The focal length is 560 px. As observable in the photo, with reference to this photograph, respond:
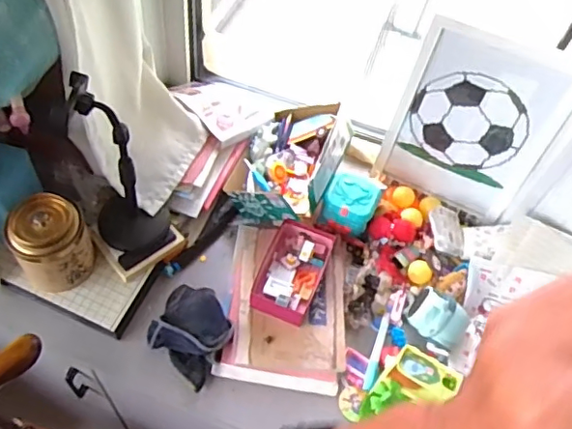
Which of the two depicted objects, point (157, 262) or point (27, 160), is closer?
point (27, 160)

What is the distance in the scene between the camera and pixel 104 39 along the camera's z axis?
755 millimetres

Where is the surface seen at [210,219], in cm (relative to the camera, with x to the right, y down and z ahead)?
(-13.1, 0.8, 94.6)

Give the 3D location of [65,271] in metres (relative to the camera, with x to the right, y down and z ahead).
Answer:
(-0.317, 0.082, 0.782)

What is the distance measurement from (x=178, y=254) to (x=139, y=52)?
0.327m

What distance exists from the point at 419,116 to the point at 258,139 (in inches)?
10.86

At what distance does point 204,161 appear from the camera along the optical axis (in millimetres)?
933

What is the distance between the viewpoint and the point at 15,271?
82.7 centimetres

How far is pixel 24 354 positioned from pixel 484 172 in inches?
29.75

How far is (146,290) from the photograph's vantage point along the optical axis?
2.817 feet

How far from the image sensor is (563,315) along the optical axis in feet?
0.676

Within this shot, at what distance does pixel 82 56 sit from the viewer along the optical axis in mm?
695

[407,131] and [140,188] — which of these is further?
[407,131]

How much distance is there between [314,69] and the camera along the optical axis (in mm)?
2483

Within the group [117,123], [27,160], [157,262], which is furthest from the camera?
[157,262]

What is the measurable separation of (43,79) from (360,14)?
1866 mm

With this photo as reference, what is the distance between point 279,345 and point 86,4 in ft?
1.758

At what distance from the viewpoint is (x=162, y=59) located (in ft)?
3.356

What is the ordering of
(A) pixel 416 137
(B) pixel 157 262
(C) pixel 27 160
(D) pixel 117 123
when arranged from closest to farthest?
(D) pixel 117 123 → (C) pixel 27 160 → (B) pixel 157 262 → (A) pixel 416 137

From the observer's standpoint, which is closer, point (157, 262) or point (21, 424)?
point (157, 262)

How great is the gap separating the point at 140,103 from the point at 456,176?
21.81 inches

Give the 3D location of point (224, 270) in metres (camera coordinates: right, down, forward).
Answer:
(-0.102, 0.090, 0.912)

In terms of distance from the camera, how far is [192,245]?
36.34 inches
